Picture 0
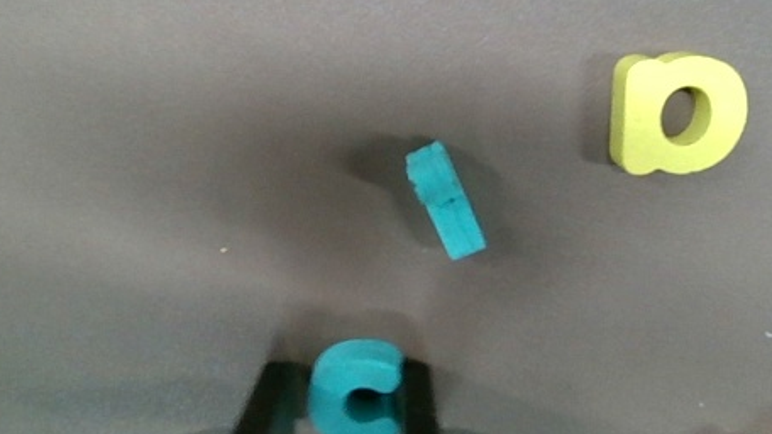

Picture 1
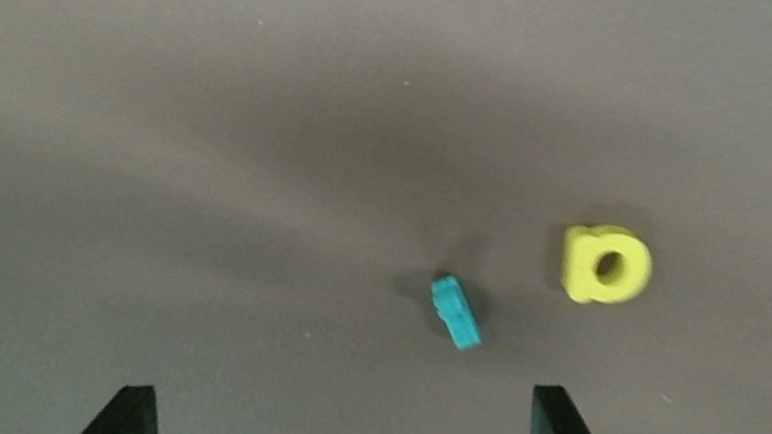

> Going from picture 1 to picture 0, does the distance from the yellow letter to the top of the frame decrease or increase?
Decrease
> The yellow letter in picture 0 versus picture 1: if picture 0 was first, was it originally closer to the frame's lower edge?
No
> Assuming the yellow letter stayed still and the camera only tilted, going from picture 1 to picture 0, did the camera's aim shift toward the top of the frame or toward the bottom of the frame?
Toward the bottom of the frame
